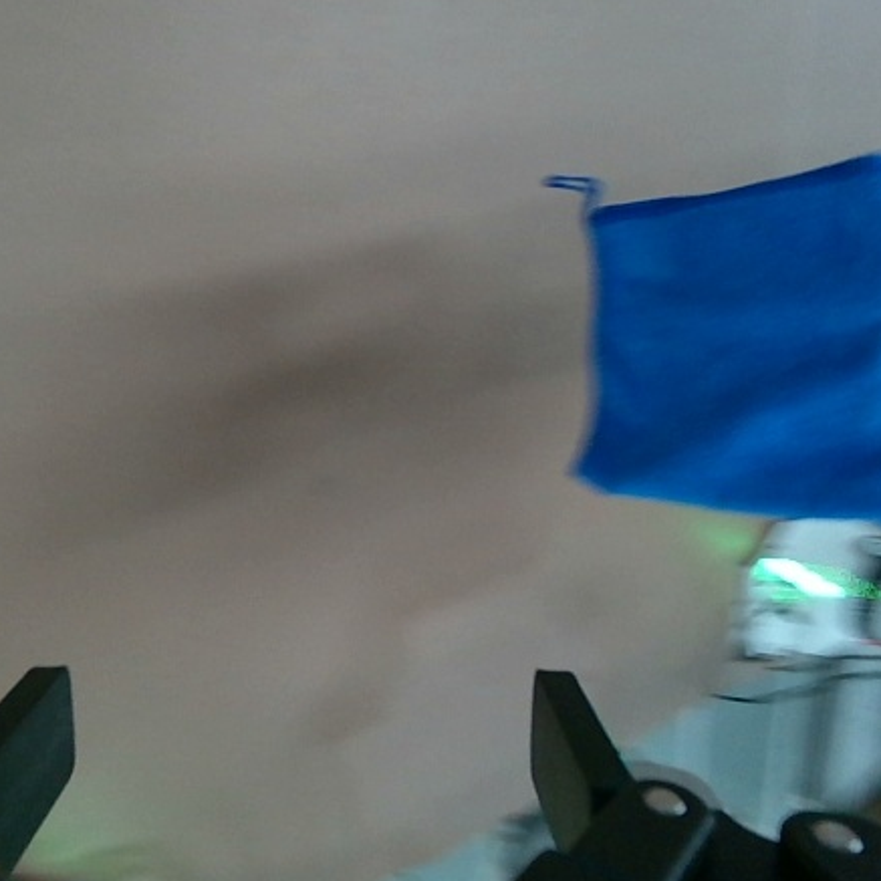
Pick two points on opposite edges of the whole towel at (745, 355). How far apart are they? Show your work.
Real size ~ 17.8 cm
Edge pixels: (734, 189), (757, 513)
Size in the image = sqrt((757 - 734)**2 + (513 - 189)**2) = 325 px
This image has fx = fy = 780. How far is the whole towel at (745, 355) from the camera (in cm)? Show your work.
Depth = focal length * real size / size in the image = 780 * 17.8 / 325 = 42.7 cm
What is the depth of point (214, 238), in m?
0.582
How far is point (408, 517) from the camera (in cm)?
74.3
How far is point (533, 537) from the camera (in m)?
0.829
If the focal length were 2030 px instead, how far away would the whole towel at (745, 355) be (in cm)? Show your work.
Depth = focal length * real size / size in the image = 2030 * 17.8 / 325 = 111.2 cm
